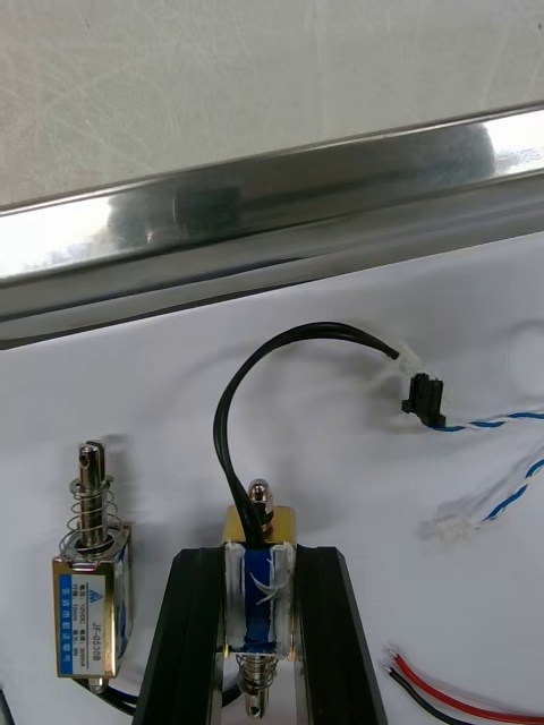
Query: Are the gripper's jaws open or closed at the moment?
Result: They are closed around a part with a blue wrapped middle.
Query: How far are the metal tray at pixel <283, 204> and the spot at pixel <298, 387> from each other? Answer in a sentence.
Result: The segment joining the metal tray at pixel <283, 204> and the spot at pixel <298, 387> has a length of 5.0 cm.
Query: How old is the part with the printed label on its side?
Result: I can't tell its age from a photo.
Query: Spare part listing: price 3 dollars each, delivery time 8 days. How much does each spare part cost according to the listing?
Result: Each spare part costs 3 dollars.
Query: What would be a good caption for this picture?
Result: A robot gripper at work among springy metal parts and loose wires on a white surface.
